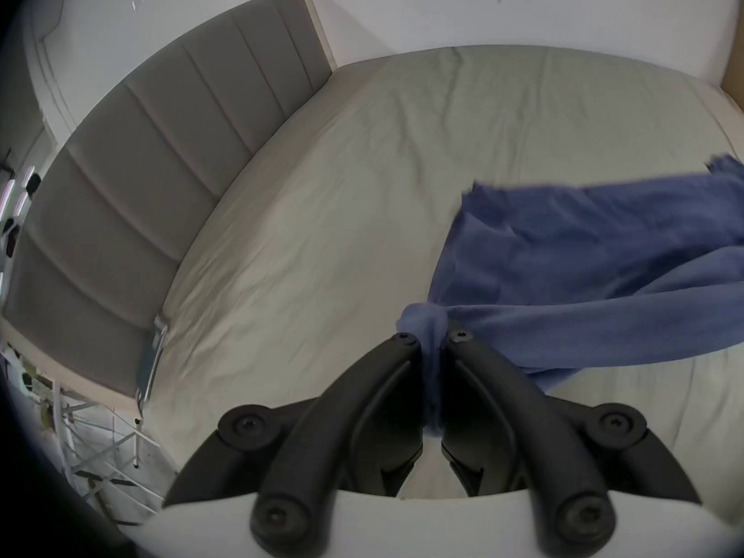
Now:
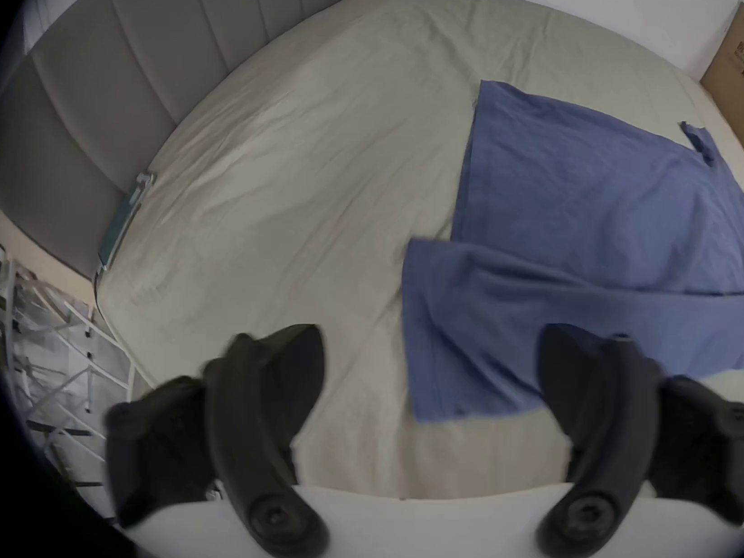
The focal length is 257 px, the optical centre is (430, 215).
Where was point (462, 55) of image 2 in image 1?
[432, 176]
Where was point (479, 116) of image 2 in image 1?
[439, 294]
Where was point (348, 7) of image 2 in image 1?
[327, 100]
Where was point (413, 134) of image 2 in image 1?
[365, 327]
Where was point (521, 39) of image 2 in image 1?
[508, 120]
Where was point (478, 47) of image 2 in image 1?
[452, 153]
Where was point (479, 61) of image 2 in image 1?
[451, 182]
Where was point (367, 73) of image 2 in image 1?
[328, 223]
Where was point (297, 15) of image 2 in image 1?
[277, 118]
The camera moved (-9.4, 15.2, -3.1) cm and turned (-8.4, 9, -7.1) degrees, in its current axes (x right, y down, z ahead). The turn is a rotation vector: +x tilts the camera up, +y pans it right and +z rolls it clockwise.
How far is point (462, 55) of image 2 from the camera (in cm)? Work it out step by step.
Match in image 1: (432, 176)
Lens distortion: too large to triangulate
Depth by eye: about 36.4 cm
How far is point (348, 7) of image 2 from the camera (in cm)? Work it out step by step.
Match in image 1: (327, 100)
Lens distortion: too large to triangulate
Depth by eye: about 54.5 cm
